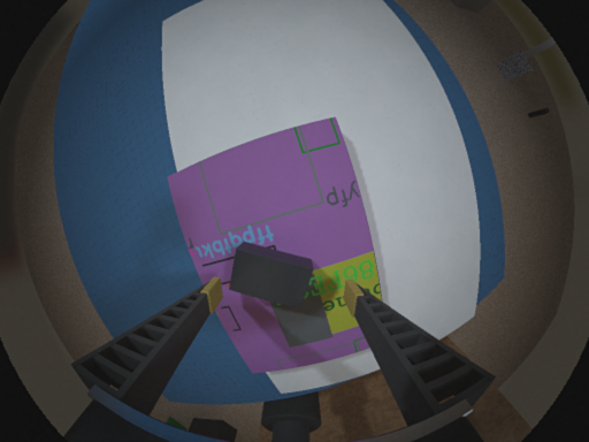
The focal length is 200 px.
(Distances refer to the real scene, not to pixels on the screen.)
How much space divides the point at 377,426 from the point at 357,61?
2.210ft

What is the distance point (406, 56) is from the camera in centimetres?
13.3

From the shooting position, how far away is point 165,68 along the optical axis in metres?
0.136

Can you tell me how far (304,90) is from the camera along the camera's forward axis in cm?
14.2

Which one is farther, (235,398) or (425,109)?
(235,398)

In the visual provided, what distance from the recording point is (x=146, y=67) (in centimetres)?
13.5

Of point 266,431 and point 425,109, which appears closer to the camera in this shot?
point 425,109

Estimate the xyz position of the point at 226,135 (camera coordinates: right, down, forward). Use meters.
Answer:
(-0.057, -0.072, 0.148)

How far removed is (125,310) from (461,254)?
417 mm

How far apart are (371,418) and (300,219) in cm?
55.3

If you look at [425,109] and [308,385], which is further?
[308,385]

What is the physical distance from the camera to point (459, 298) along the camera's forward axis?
0.167 metres

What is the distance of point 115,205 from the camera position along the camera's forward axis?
15.7cm

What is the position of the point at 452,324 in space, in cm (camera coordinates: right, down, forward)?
(20.6, 13.4, 17.2)

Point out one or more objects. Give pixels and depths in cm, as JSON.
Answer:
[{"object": "block", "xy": [270, 274], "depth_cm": 12.3}, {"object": "book", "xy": [287, 214], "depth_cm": 13.9}]

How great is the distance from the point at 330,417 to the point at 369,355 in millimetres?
417

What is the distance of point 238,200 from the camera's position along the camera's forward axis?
138 mm

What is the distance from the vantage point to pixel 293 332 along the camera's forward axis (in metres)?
0.152
